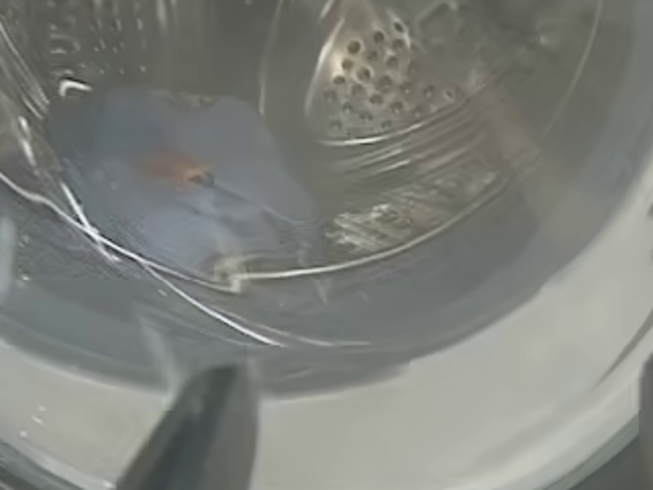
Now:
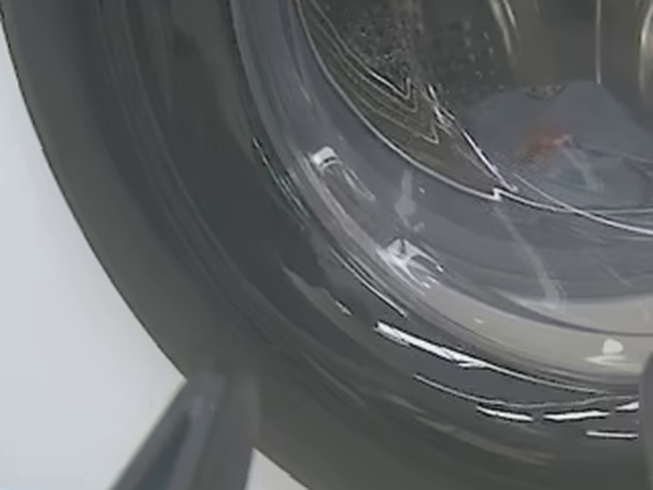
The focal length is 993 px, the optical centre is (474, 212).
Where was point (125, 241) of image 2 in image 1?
out of view
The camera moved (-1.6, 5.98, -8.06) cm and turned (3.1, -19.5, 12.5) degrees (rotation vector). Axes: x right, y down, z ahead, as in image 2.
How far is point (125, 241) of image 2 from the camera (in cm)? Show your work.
In image 1: out of view, so can't triangulate
Depth ≈ 42.3 cm
